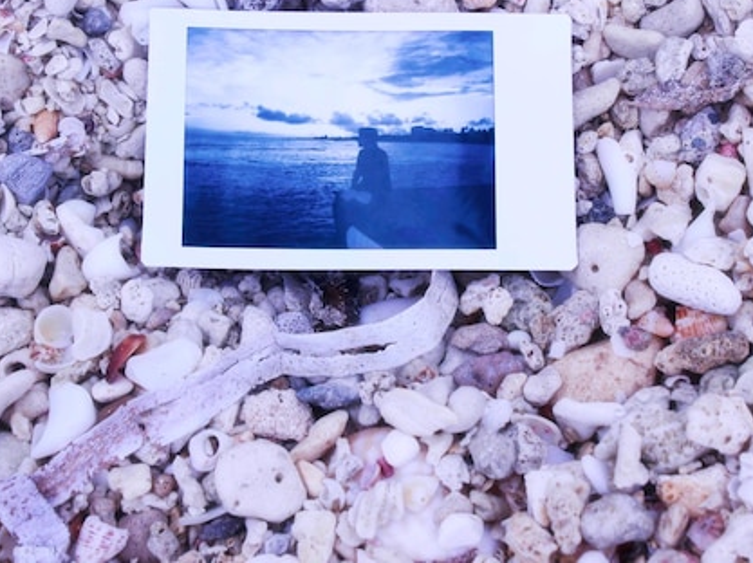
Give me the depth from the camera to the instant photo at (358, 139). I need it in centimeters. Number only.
35.0
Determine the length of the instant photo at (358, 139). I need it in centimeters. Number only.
8.8
